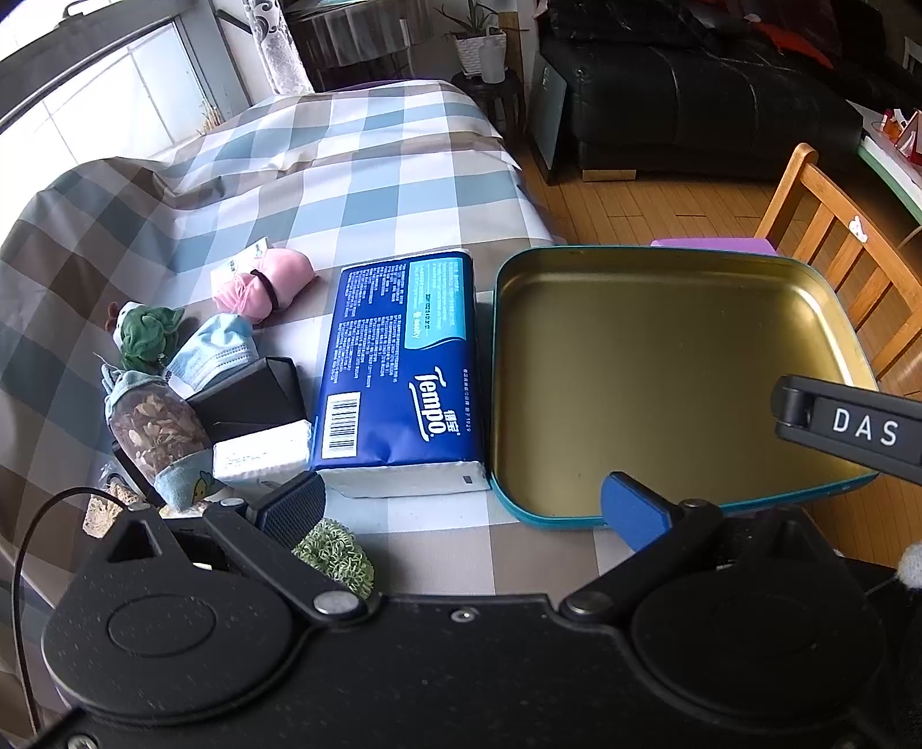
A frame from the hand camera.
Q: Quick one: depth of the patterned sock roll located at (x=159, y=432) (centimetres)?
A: 22.2 centimetres
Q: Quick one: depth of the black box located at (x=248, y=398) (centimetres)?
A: 26.2 centimetres
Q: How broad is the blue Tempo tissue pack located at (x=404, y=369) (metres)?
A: 0.089 metres
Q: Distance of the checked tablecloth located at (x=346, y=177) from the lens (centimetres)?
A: 45.6 centimetres
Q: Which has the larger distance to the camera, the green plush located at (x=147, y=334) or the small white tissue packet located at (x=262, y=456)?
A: The green plush
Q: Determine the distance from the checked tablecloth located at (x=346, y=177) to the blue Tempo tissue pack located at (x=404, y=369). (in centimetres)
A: 33.6 centimetres
